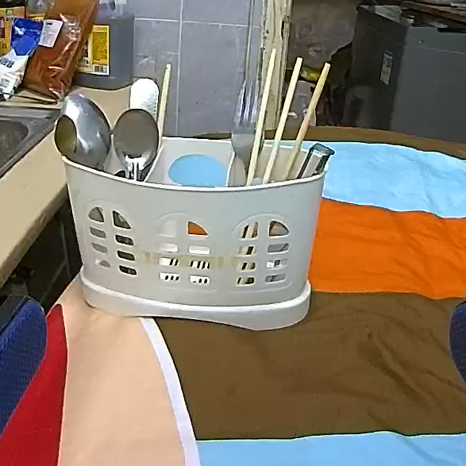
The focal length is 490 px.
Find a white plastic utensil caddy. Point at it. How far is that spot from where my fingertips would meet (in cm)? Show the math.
Where the fingertips would meet: at (248, 289), depth ≈ 13.1 cm
White plastic utensil caddy: at (161, 248), depth ≈ 33.4 cm
Ahead = object depth − fingertip depth = 33.4 − 13.1 = 20.3 cm
Right of the fingertips ≈ -6.1 cm
Down from the fingertips ≈ 2.6 cm
Straight-line distance = √(ahead² + right² + down²) = √(20.3² + (-6.1)² + 2.6²) = 21.4 cm
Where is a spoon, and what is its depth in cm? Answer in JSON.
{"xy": [135, 133], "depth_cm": 35.8}
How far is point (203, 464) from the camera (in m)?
0.245
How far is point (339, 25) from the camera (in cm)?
211.8
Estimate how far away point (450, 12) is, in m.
1.396
